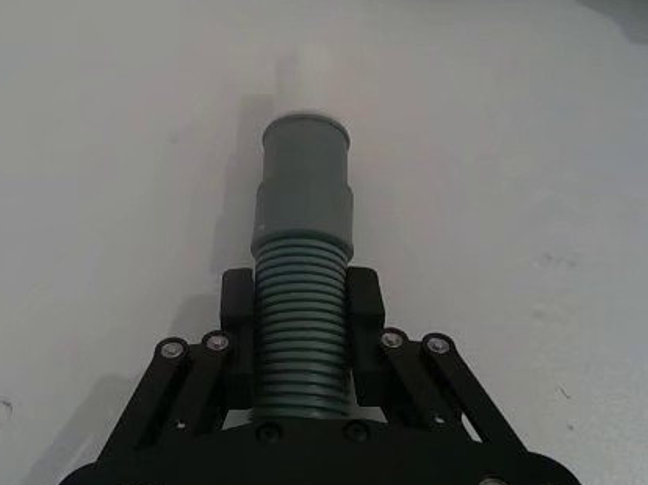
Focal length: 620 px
From where the picture was taken, the spot at (x=457, y=110) is about 0.21m away.
The distance separating the spot at (x=457, y=110) and the spot at (x=439, y=405) is roughly 0.11m.
Seen from the camera, the spot at (x=265, y=467) lies at a depth of 0.11m.
